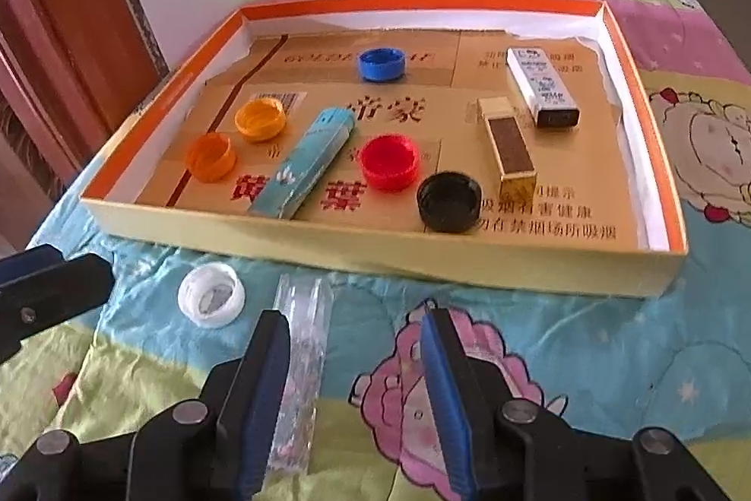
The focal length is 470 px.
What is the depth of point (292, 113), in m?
0.290
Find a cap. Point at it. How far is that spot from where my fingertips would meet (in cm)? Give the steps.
Where the fingertips would meet: at (362, 330), depth ≈ 12.9 cm
Cap: at (449, 197), depth ≈ 21.7 cm
Ahead = object depth − fingertip depth = 21.7 − 12.9 = 8.8 cm
Right of the fingertips ≈ 4.2 cm
Down from the fingertips ≈ -3.9 cm
Total distance = √(ahead² + right² + down²) = √(8.8² + 4.2² + (-3.9)²) = 10.5 cm
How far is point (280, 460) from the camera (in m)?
0.151
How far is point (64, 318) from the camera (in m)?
0.131
